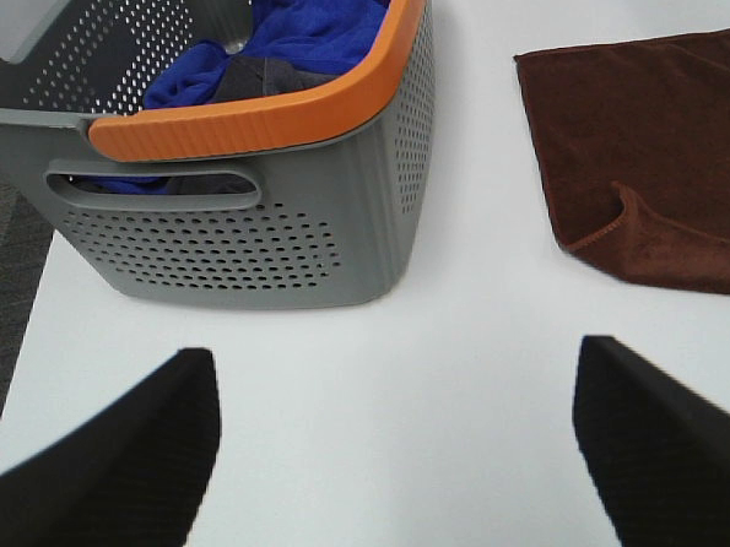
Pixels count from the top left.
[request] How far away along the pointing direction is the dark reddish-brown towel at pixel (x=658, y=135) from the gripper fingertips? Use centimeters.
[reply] 38.1 cm
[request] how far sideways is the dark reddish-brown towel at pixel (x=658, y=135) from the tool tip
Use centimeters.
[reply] right by 22.1 cm
